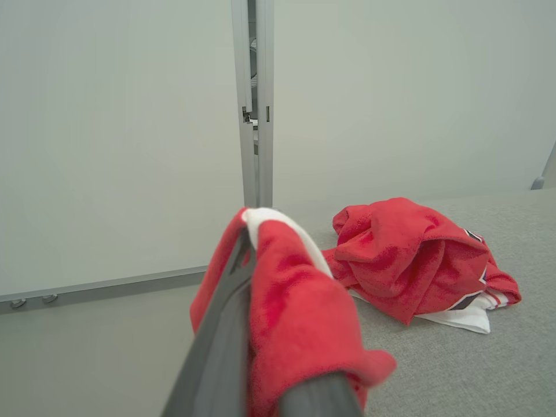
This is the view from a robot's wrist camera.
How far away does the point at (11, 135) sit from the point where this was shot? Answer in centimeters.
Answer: approx. 50.4 centimeters
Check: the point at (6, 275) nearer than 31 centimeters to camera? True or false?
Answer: false
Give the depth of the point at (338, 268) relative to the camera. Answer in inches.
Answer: approx. 11.9 inches
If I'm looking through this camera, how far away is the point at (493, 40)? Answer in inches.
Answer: approx. 27.1 inches
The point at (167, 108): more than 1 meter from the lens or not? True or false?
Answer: false
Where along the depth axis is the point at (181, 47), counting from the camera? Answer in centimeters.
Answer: approx. 53.3 centimeters
